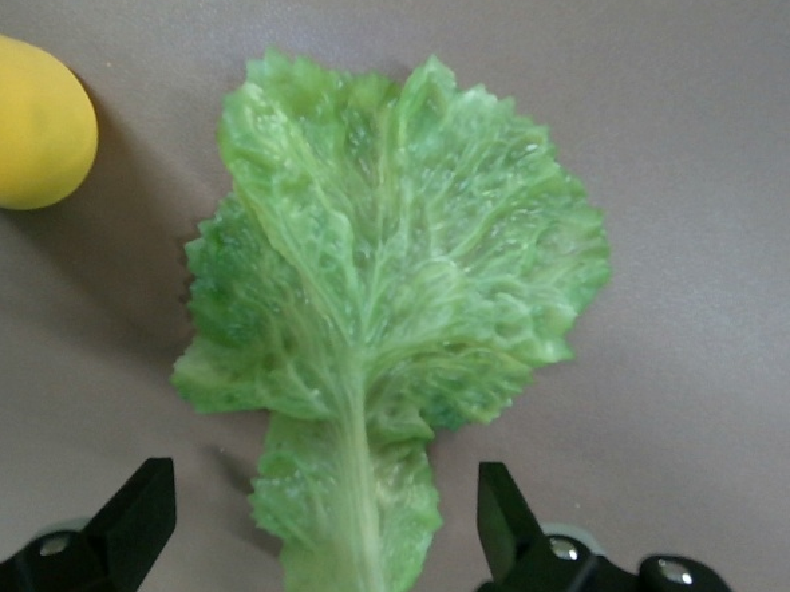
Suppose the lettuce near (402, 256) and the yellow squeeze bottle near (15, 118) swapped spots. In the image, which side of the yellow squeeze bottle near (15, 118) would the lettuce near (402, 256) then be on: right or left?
Left.
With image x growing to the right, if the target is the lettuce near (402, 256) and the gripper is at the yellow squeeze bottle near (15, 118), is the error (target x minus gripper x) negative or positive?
Positive.
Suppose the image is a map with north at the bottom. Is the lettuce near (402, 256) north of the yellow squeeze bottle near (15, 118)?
Yes.
